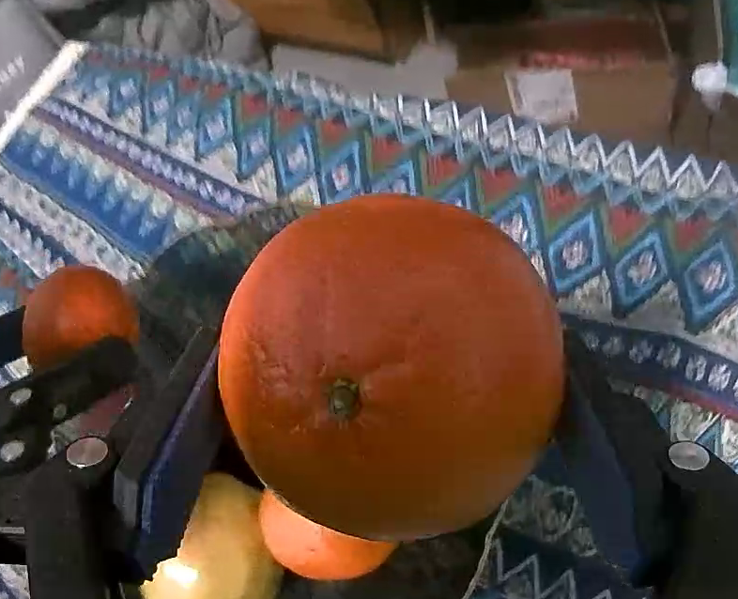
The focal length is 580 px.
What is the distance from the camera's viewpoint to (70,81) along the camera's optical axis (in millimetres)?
450

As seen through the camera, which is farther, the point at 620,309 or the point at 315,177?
the point at 315,177

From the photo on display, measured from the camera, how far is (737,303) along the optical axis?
224mm

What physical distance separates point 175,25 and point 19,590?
2.591ft

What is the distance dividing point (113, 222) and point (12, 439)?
28.9 cm

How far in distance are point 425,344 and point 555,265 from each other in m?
0.208

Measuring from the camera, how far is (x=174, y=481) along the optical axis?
0.279 feet

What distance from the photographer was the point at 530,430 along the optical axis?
0.097 m

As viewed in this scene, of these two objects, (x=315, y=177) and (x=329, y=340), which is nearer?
(x=329, y=340)

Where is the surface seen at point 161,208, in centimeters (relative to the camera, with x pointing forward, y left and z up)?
(38.4, 14.6, 6.0)

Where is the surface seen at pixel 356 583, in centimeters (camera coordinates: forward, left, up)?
(25.2, 0.7, -13.6)

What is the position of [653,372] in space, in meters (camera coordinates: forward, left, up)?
(0.229, -0.121, -0.035)

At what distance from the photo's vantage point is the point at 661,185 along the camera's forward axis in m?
0.263

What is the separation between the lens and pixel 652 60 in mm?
547

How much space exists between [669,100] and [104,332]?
1.976 feet

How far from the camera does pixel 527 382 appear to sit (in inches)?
3.74

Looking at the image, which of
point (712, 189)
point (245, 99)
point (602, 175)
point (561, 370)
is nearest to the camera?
point (561, 370)

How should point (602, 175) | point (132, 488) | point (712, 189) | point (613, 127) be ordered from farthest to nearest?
point (613, 127) → point (602, 175) → point (712, 189) → point (132, 488)

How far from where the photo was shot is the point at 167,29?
2.549 feet

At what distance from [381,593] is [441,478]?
0.186 metres

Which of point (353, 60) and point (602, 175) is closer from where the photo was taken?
point (602, 175)

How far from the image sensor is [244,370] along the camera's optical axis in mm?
98

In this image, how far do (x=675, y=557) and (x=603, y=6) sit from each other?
28.24 inches
